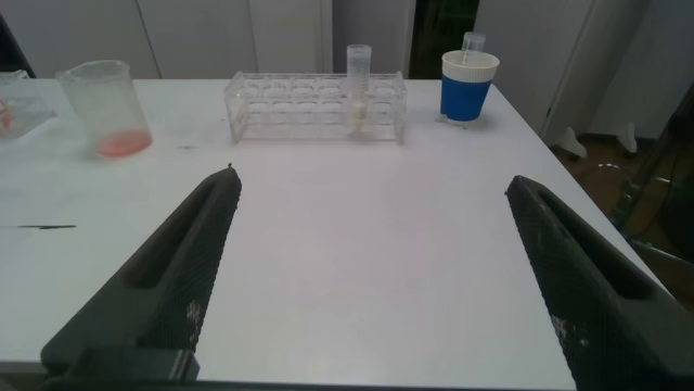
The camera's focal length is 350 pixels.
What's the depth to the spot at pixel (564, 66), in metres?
1.395 metres
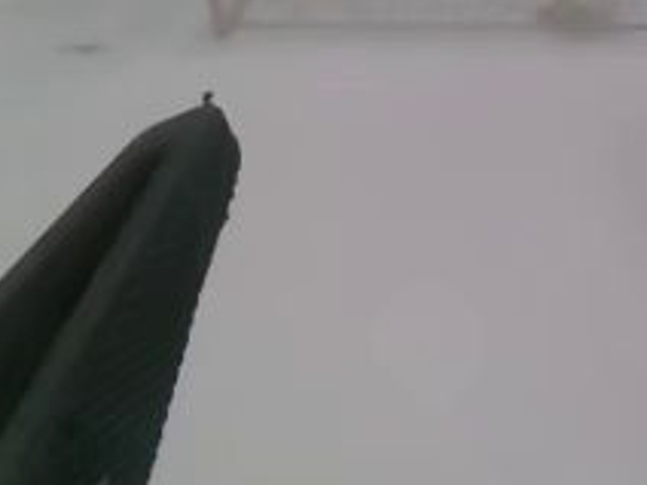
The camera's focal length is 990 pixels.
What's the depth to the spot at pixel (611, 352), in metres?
0.316 metres
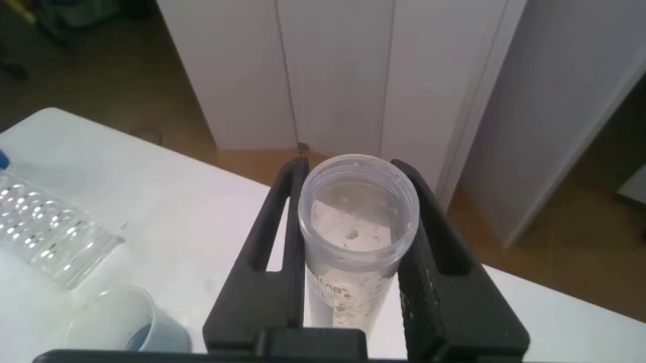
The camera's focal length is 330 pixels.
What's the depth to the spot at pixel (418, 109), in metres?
0.944 metres
